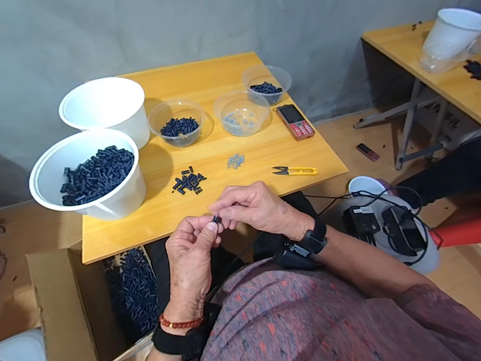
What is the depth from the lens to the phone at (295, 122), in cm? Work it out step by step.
Opposite edges: (283, 105), (307, 138)
Physical size across the view ~ 11.4 cm
Apparent size = sqrt((307 - 283)**2 + (138 - 105)**2) = 41 px
Focal length ~ 210 px
Distance = focal length * physical size / apparent size = 210 * 11.4 / 41 = 58.4 cm
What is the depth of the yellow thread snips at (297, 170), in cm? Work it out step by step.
Opposite edges: (272, 168), (317, 170)
Physical size across the view ~ 10.9 cm
Apparent size = sqrt((317 - 272)**2 + (170 - 168)**2) = 45 px
Distance = focal length * physical size / apparent size = 210 * 10.9 / 45 = 50.9 cm
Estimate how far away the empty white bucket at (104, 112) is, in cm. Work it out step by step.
Opposite edges: (59, 104), (150, 134)
Physical size across the view ~ 22.6 cm
Apparent size = sqrt((150 - 59)**2 + (134 - 104)**2) = 96 px
Distance = focal length * physical size / apparent size = 210 * 22.6 / 96 = 49.4 cm
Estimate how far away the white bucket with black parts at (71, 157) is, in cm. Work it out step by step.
Opposite edges: (28, 183), (145, 183)
Physical size across the view ~ 23.2 cm
Apparent size = 145 - 28 = 117 px
Distance = focal length * physical size / apparent size = 210 * 23.2 / 117 = 41.6 cm
